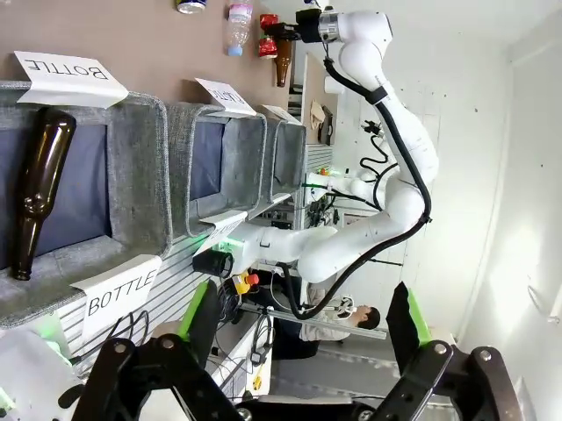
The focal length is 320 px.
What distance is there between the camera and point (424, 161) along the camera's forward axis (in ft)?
2.24

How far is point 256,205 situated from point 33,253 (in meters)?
0.53

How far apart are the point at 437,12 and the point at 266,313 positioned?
2918 mm

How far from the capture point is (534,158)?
213.2 centimetres

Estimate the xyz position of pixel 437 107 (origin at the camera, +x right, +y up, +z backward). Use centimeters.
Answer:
(164.4, 113.1, -293.2)

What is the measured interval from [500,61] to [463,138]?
0.99 metres

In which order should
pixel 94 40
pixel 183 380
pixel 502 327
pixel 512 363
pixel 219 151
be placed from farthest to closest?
pixel 502 327 > pixel 512 363 > pixel 219 151 > pixel 94 40 > pixel 183 380

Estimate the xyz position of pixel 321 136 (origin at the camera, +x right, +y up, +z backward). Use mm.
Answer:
(320, 616, -2422)

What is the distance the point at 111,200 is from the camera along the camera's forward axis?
42.6 cm

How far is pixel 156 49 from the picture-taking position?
0.46 metres

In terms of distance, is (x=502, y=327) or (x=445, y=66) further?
(x=445, y=66)

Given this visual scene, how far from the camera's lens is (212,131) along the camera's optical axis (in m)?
0.67

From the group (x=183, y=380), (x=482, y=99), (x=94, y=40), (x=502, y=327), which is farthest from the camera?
(x=482, y=99)

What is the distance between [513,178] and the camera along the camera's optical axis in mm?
2573

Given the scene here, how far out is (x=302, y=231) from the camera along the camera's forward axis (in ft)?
3.40

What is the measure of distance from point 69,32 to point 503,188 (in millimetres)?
3625

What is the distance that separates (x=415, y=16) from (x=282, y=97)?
2.47m

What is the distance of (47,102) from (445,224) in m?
3.59

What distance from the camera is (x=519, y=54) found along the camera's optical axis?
2201mm

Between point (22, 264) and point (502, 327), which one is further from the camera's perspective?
point (502, 327)

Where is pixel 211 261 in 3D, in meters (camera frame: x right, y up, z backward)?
(-0.210, -0.140, -0.936)

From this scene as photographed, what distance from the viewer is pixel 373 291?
366.6 cm

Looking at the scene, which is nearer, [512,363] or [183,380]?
[183,380]
